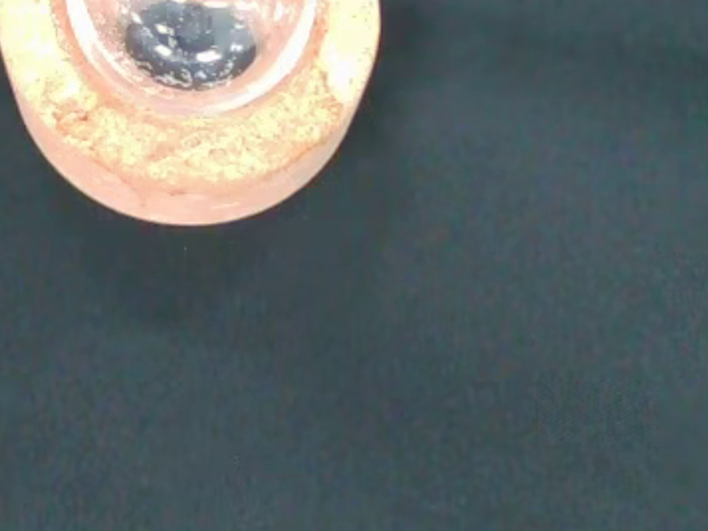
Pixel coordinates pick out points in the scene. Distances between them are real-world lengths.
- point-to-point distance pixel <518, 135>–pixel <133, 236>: 9.1cm
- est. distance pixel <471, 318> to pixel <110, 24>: 9.9cm
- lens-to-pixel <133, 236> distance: 25.8cm
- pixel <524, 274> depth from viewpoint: 27.1cm
